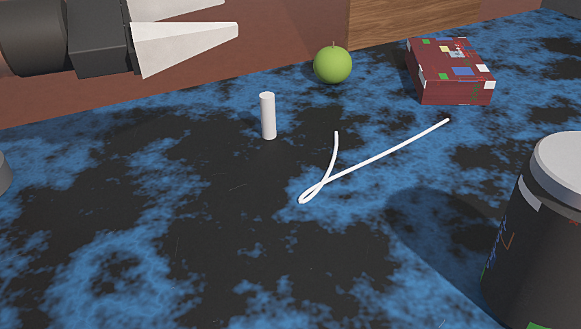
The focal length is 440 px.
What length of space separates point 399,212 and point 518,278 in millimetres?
158

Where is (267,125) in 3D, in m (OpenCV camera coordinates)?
(-0.030, -0.051, 0.581)

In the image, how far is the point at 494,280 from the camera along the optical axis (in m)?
0.361

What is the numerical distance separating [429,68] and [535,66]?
0.230 meters

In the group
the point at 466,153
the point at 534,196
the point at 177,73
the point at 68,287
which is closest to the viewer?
the point at 534,196

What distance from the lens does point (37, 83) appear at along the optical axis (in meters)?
2.388

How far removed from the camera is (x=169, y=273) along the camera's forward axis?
418 millimetres

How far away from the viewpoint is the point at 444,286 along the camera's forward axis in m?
0.400

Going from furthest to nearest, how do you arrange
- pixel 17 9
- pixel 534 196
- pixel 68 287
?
pixel 68 287 → pixel 17 9 → pixel 534 196

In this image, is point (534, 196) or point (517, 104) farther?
point (517, 104)

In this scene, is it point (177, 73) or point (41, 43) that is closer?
point (41, 43)

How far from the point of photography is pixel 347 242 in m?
0.445

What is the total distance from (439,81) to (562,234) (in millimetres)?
383

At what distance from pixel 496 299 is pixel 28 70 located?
1.447 feet

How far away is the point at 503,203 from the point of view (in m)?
0.484

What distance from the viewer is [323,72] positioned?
689 mm

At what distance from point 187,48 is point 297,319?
25.8 centimetres

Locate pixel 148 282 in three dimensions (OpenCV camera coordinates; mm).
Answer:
(-133, 110, 411)

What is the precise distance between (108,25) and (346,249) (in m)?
0.302

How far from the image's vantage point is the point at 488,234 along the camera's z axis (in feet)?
1.473

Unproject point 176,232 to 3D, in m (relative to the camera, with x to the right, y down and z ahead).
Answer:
(-0.120, 0.071, 0.461)

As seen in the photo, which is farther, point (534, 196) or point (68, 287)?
point (68, 287)

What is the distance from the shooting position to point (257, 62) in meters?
2.533
